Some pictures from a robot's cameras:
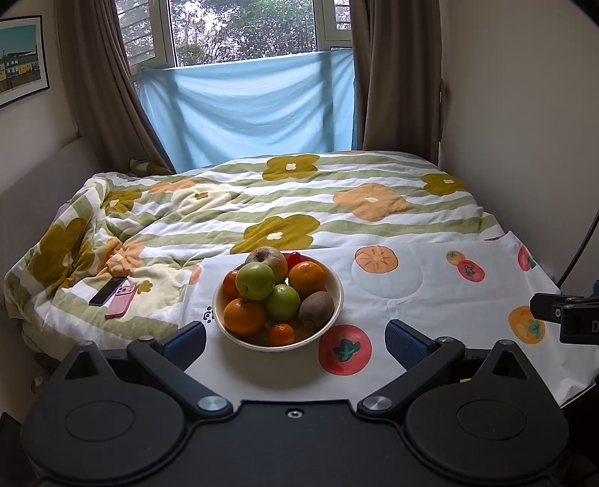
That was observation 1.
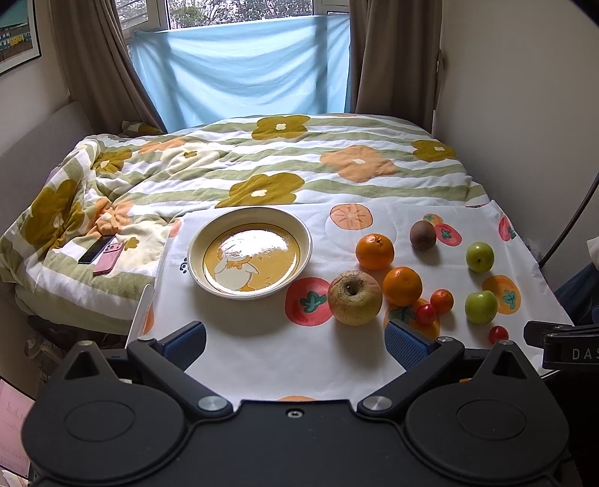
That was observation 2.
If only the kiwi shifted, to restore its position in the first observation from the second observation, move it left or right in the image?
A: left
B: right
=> A
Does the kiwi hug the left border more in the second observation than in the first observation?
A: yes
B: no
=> B
